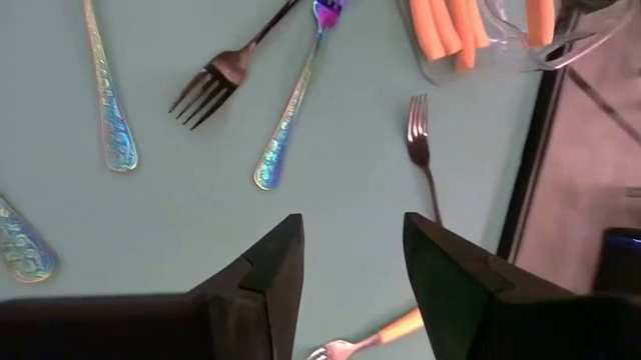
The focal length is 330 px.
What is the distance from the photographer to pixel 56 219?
0.19m

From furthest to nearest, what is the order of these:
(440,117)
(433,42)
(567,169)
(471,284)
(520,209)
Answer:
(567,169) → (520,209) → (440,117) → (433,42) → (471,284)

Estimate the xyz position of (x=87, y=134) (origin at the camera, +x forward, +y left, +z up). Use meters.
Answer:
(0.194, 0.140, 0.026)

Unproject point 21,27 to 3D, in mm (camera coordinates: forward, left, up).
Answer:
(179, 166, 84)

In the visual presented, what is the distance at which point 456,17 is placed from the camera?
0.31 m

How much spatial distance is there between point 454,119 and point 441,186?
0.233 ft

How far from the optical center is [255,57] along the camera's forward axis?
24.0 cm

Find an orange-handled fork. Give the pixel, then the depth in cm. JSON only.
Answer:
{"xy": [373, 338], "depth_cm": 29.1}

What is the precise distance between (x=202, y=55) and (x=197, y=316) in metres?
0.22

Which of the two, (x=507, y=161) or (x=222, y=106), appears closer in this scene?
(x=222, y=106)

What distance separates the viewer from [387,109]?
296mm

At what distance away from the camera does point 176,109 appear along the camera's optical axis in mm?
216

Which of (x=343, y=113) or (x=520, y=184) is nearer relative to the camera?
(x=343, y=113)

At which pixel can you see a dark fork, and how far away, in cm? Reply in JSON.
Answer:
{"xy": [421, 140], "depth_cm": 31.0}

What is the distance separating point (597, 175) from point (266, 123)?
102.71 inches

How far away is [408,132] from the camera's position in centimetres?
30.5

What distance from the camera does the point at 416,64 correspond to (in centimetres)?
31.0

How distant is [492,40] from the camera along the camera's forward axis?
0.36 meters

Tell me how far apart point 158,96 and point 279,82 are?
86 mm
